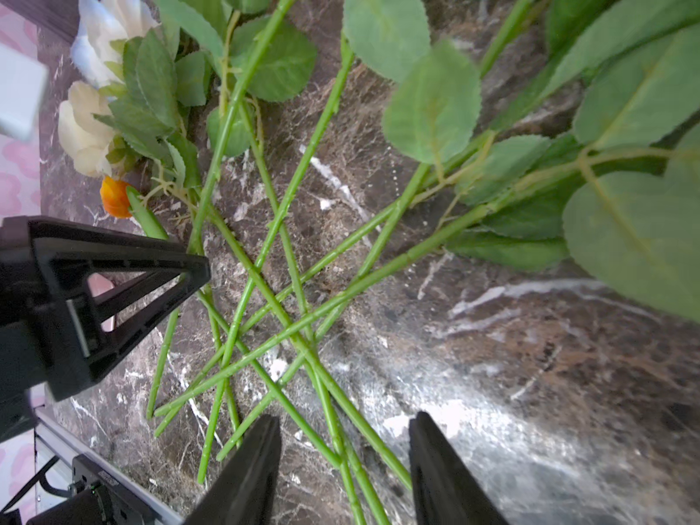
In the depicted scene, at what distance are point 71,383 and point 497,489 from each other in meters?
0.199

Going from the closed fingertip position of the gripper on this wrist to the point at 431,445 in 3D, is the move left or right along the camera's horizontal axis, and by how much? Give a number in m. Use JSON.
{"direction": "right", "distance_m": 0.024}

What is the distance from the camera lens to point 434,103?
4.13 inches

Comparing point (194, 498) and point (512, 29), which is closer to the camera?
point (512, 29)

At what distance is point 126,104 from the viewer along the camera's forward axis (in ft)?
0.709

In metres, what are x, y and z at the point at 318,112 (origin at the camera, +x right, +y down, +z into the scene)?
(-0.020, -0.089, 0.187)

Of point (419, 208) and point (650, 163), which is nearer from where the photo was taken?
point (650, 163)

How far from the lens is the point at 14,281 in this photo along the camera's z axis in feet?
0.353

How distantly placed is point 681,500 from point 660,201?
100 millimetres

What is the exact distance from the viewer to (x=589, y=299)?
4.80 inches

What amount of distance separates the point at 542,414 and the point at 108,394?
1.466ft

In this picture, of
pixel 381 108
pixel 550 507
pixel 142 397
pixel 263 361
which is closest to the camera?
pixel 550 507

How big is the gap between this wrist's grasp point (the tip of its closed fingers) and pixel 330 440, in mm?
106

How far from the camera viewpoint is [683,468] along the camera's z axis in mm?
109

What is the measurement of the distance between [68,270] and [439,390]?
178mm

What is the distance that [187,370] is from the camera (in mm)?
263

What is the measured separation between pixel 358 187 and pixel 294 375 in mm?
123

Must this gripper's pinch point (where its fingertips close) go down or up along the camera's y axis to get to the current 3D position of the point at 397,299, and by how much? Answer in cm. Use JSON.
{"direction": "up", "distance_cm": 3.2}

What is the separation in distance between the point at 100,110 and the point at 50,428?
0.515 meters

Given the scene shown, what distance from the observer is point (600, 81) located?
11.5 centimetres

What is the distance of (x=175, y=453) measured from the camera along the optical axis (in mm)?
273

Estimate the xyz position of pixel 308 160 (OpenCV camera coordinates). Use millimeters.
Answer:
(-26, -60, 185)

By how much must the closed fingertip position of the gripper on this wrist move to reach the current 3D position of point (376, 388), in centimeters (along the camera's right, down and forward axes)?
(1.8, 1.6, 7.3)

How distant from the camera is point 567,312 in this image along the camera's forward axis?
125 millimetres

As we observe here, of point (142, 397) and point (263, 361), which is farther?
point (142, 397)

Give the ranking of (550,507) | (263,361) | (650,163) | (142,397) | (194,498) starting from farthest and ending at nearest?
(142,397) > (194,498) > (263,361) > (550,507) > (650,163)

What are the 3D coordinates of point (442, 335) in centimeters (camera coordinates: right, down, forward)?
(4.6, 3.4, 15.0)
